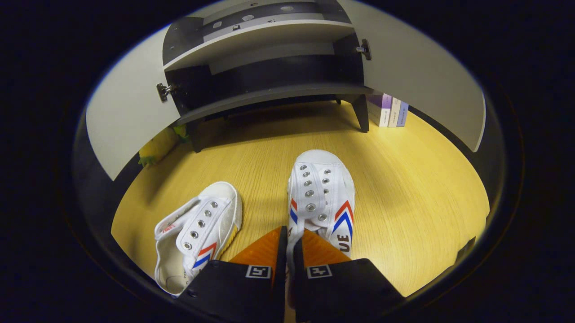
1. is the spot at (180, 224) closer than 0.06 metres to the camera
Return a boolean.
false
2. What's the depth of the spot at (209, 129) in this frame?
0.53 metres from the camera.
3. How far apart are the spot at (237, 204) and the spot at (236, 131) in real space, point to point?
It comes to 0.35 metres.
